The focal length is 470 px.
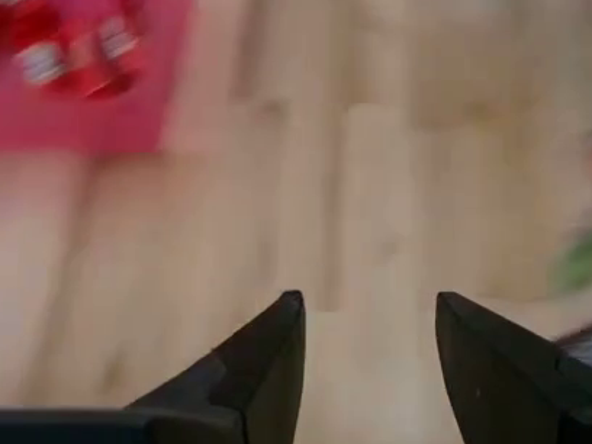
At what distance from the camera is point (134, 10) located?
1.236 feet

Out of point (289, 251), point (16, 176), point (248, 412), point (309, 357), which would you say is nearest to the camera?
point (248, 412)

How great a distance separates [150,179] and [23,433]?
304 millimetres

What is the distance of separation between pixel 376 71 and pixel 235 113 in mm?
113

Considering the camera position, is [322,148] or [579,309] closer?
[579,309]

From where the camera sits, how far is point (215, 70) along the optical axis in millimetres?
366

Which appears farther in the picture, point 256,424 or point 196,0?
point 196,0

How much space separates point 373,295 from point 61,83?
10.55 inches

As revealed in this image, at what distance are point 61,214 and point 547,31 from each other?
0.395 metres

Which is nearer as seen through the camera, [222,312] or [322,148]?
[222,312]

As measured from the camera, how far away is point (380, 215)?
1.014ft

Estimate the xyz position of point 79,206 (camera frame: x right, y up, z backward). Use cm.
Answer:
(-14.2, 1.0, -32.0)

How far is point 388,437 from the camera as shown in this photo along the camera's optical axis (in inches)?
9.93

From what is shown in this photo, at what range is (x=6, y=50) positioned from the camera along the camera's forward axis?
14.68 inches

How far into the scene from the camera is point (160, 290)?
0.293m

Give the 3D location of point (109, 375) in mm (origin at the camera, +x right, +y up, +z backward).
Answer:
(-106, -87, -273)

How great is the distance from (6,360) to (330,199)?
0.215 meters

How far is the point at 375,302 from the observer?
0.284 meters

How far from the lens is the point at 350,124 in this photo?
34.1cm

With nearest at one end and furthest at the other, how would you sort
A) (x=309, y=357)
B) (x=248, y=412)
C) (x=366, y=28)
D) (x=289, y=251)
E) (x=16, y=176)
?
(x=248, y=412) → (x=309, y=357) → (x=289, y=251) → (x=16, y=176) → (x=366, y=28)

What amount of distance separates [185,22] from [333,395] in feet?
0.957

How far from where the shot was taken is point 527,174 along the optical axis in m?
0.317

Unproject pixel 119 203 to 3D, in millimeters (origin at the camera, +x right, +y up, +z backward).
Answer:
(-116, 12, -320)
